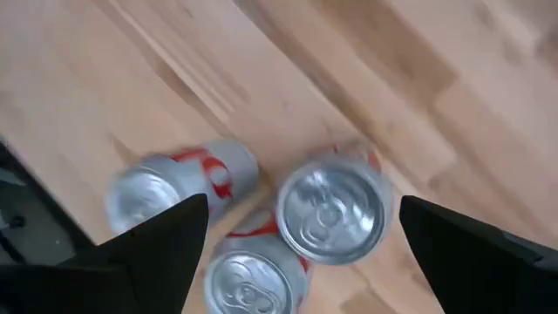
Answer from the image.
Guess how far the spot at 474,190 is from the lens.

23.5 cm

How far is the spot at 219,189 from me, looking through this camera?

19.1 cm

Given 40 cm, is the spot at 274,296 nearer the camera than that? Reply YES or NO.

YES

Range to the spot at 328,29?

24.2 cm

Along the viewing direction, how far away is the spot at 57,145?

33.1 cm

Let me know the depth of the spot at 101,199.

32.8 cm

